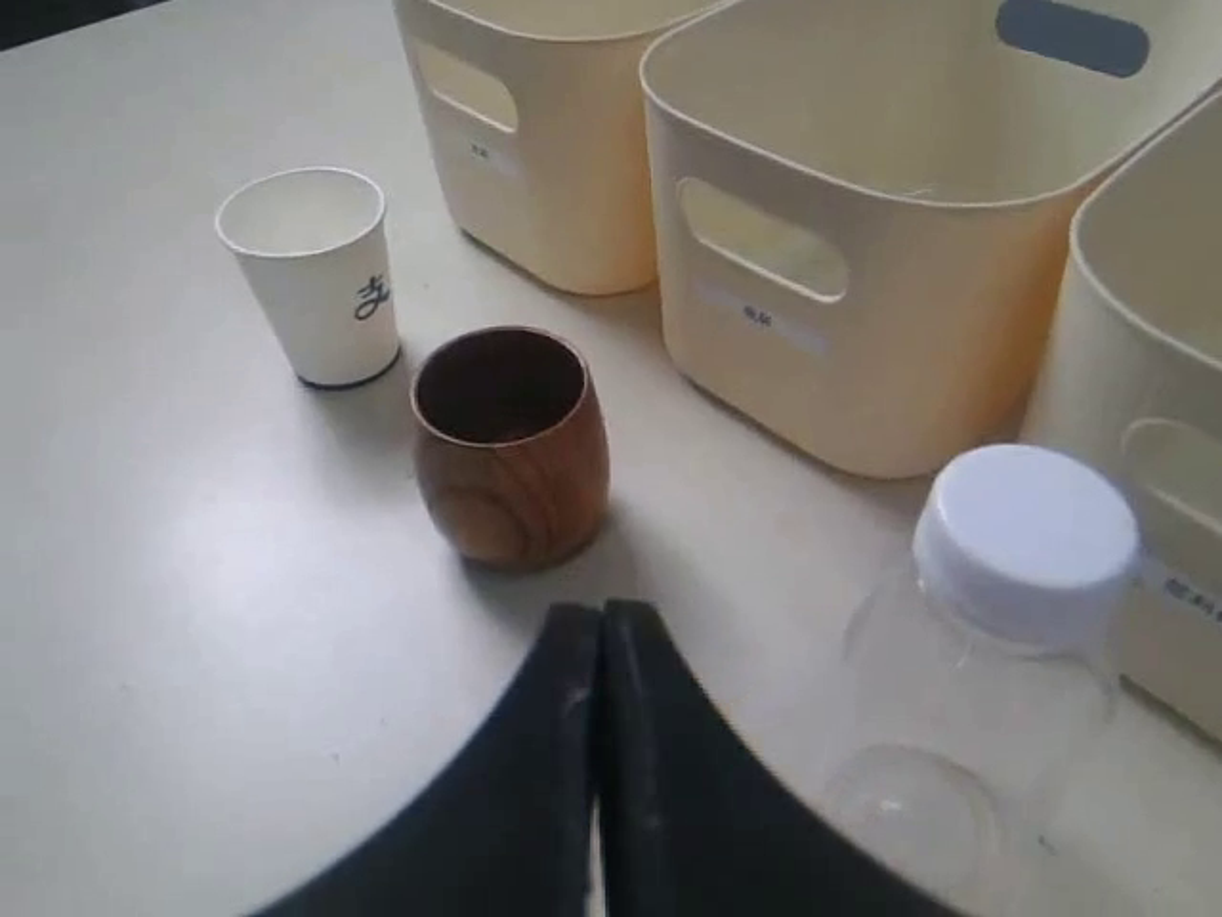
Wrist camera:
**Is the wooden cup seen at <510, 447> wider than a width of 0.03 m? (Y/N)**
Y

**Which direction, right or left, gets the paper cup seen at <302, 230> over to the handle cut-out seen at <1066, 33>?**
right

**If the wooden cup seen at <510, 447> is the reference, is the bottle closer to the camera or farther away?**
closer

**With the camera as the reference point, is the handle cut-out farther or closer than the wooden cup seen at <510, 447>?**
farther

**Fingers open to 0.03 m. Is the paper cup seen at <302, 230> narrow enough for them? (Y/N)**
N

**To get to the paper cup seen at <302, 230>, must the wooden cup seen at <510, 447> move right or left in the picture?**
left

